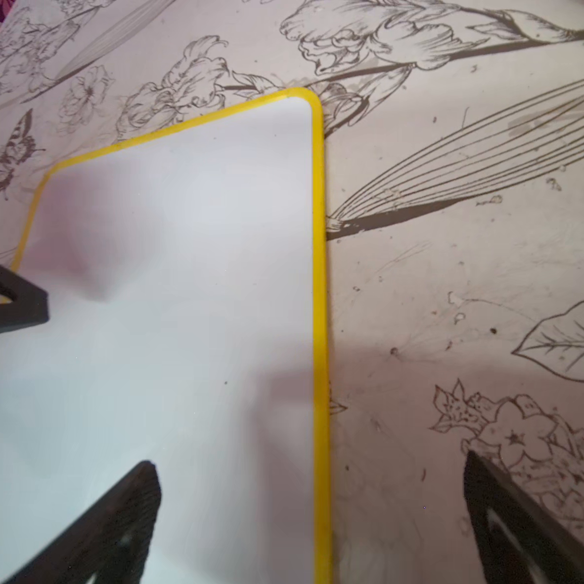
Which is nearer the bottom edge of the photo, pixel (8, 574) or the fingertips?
Pixel (8, 574)
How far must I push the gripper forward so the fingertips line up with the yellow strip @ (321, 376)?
4.5 centimeters
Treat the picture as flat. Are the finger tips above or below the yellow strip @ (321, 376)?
Below
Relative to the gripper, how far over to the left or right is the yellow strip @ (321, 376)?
Right 0.3 centimeters
